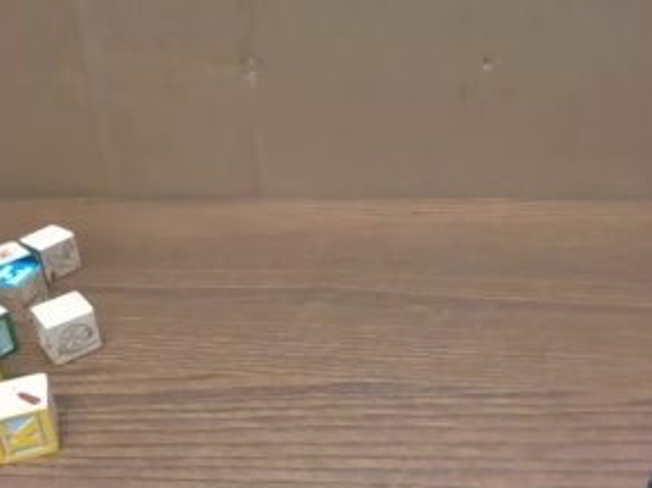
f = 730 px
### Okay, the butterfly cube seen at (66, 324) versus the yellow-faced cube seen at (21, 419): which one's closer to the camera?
The yellow-faced cube.

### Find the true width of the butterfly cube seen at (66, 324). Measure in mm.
About 35 mm.

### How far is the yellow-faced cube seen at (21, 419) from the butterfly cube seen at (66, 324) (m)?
About 0.085 m.

